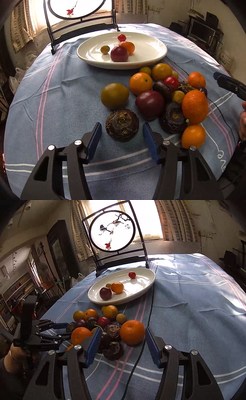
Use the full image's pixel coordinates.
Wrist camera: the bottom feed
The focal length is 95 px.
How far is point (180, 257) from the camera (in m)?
0.525
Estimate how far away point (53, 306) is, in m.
0.426
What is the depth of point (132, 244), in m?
1.065
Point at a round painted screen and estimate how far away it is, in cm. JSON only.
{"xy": [112, 231], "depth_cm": 45.0}
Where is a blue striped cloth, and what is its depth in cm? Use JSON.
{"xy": [192, 308], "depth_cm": 16.5}
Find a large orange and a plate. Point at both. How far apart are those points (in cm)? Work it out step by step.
Large orange: pixel (132, 332), depth ≈ 15.0 cm
Plate: pixel (123, 300), depth ≈ 23.7 cm
Gap in the image plane ≈ 5.9 cm
Depth gap = 23.7 - 15.0 = 8.7 cm
Total distance = sqrt(gap in the image plane^2 + depth gap^2) = sqrt(5.9^2 + 8.7^2) = 10.5 cm
